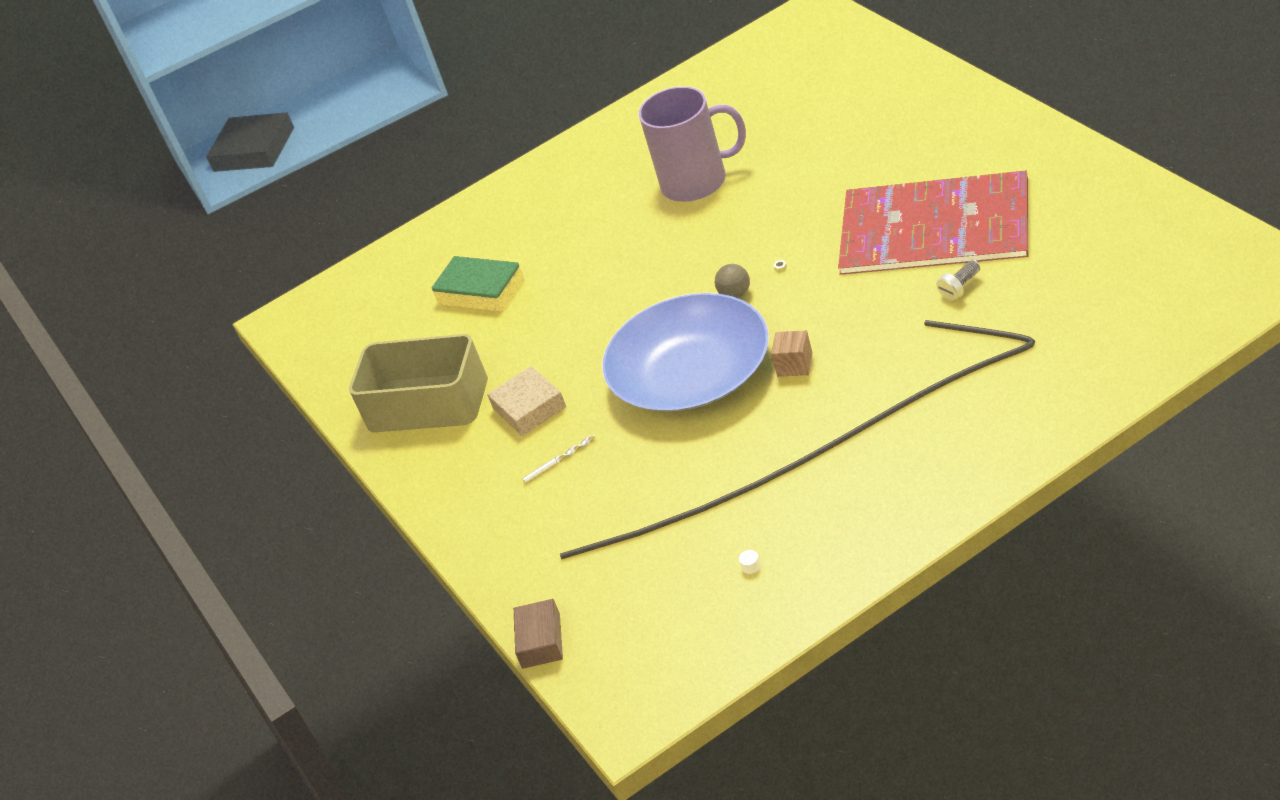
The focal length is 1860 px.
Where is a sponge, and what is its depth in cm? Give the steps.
Position in the image: (478, 283)
Edge pixels: (437, 279), (518, 287)
Size in pixels = √((518 - 437)² + (287 - 279)²) = 81 px
Real size ≈ 10.0 cm
Depth = focal length × real size / size in pixels = 1860 × 10.0 / 81 = 229.6 cm
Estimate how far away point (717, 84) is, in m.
2.386
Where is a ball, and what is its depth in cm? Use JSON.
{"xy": [732, 280], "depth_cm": 204.0}
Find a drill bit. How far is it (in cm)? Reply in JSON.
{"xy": [556, 460], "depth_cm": 194.3}
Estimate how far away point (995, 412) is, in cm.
184.4
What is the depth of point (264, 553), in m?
2.955
